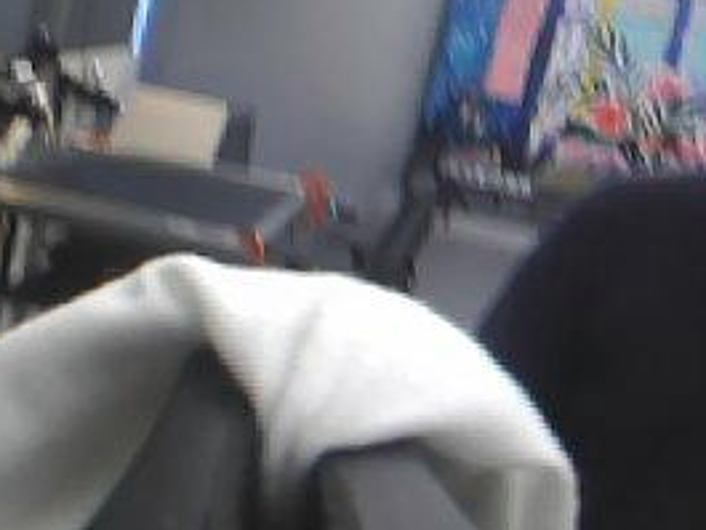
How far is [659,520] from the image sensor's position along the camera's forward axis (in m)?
1.031

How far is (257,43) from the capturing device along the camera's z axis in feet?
17.191

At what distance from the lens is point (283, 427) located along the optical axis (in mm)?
106

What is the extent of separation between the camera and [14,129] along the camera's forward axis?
3.019m

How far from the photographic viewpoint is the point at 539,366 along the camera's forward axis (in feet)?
3.577

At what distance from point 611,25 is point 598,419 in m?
4.423

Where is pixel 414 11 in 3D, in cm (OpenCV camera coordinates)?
(24.9, -100.9, 520.9)

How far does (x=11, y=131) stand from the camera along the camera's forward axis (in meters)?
2.998

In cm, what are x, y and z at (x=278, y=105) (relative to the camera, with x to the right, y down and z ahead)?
(-30.0, -64.4, 528.9)

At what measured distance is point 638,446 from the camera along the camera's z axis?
1.039 m

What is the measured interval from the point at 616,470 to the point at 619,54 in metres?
4.435

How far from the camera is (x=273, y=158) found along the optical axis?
5331mm

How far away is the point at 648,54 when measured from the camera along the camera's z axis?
5.278 meters

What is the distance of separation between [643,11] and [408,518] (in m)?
5.382

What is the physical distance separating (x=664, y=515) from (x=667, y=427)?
0.063m

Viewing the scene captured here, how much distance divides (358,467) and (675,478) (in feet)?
3.187

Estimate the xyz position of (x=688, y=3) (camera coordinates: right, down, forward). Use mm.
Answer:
(1326, -1035, 5238)
